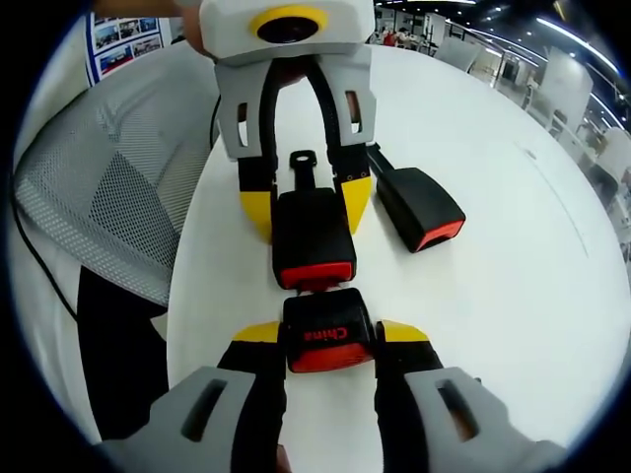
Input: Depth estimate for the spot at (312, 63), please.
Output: Somewhere near 9.1cm.
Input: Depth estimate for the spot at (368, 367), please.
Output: Somewhere near 11.3cm.
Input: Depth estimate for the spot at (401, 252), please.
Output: Somewhere near 15.8cm.
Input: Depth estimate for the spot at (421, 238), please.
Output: Somewhere near 13.4cm.
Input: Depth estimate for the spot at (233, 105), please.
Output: Somewhere near 9.4cm.
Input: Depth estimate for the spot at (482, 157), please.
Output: Somewhere near 22.7cm.
